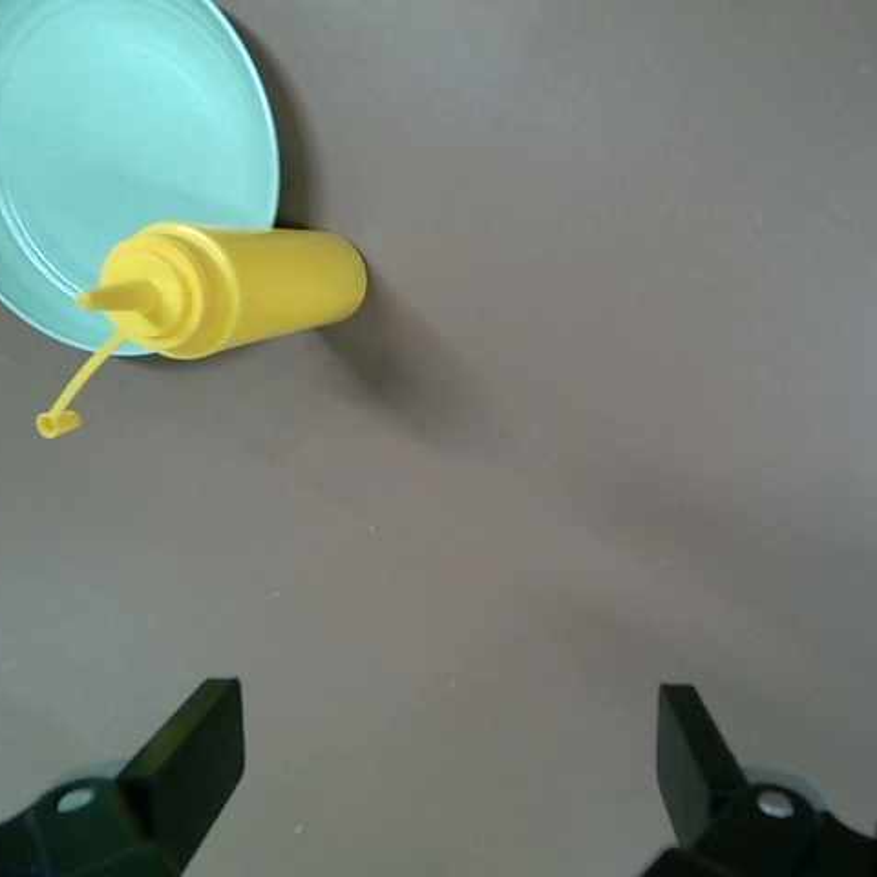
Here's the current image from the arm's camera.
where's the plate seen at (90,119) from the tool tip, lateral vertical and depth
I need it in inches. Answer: Left 8.1 inches, up 8.1 inches and forward 9.2 inches
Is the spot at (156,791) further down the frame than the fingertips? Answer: Yes
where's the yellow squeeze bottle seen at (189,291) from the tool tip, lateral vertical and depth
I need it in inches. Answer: Left 3.6 inches, up 4.0 inches and forward 3.2 inches
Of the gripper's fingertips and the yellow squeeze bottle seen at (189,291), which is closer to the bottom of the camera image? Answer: The gripper's fingertips
